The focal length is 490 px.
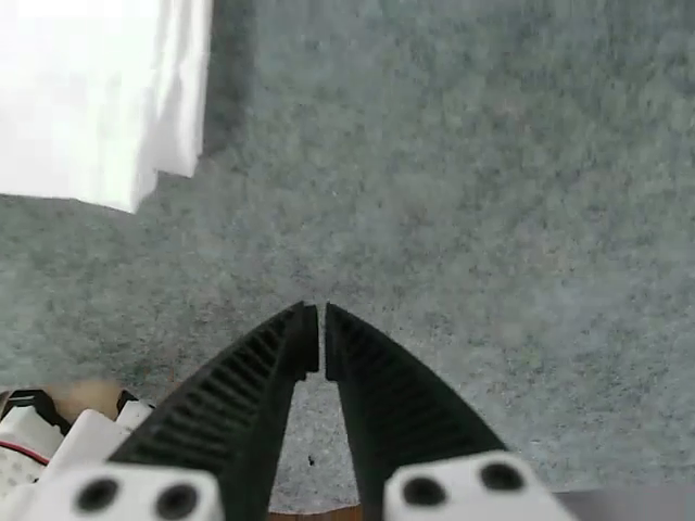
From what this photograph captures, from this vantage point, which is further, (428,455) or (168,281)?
(168,281)

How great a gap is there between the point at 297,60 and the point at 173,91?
0.149 ft

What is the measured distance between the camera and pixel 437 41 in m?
0.179

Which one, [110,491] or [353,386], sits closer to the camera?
[110,491]

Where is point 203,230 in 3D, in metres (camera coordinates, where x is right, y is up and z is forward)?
(-0.057, 0.010, 0.204)

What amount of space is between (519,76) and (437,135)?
36 mm

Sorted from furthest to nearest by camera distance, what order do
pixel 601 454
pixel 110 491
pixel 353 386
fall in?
pixel 601 454 → pixel 353 386 → pixel 110 491

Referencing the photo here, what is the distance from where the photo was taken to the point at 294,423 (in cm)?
24.3

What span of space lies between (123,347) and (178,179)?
0.084m

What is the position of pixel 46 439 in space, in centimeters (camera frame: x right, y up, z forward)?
(-13.8, -8.6, 23.1)

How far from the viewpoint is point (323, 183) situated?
0.198 meters

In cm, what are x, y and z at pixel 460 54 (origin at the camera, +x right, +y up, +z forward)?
(4.4, 7.3, 18.1)

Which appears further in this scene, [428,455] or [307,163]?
[307,163]

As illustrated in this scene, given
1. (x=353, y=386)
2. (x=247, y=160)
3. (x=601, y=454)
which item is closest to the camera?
(x=353, y=386)

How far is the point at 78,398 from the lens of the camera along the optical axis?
23.6 cm

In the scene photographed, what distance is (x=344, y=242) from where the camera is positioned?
0.208m

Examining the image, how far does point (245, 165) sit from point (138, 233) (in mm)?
54

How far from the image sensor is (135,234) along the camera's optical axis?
0.669 ft

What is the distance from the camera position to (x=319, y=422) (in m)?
0.243

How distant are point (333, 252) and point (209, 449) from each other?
0.434 feet

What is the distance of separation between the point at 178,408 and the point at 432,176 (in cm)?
13.9

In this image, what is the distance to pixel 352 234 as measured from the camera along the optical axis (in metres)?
0.207

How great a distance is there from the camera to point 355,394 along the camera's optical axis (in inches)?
3.97
